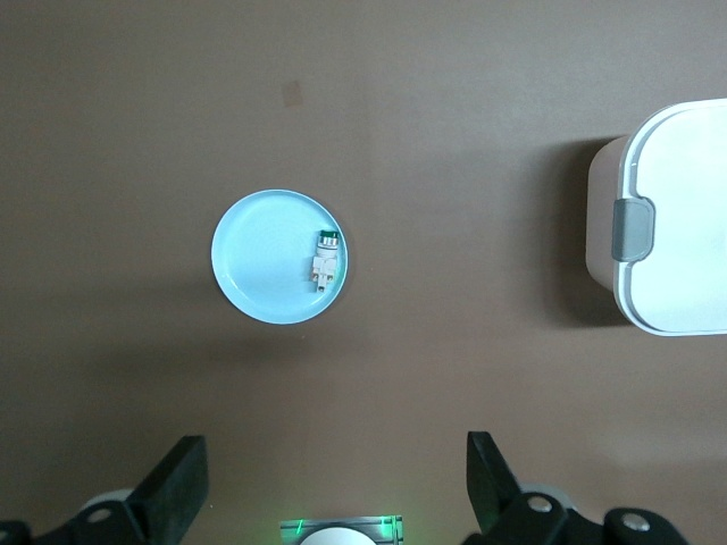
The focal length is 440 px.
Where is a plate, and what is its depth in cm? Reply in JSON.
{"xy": [266, 235], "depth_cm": 60.3}
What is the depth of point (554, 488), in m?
0.682
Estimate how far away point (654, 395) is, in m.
0.644
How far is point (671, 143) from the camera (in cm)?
42.2
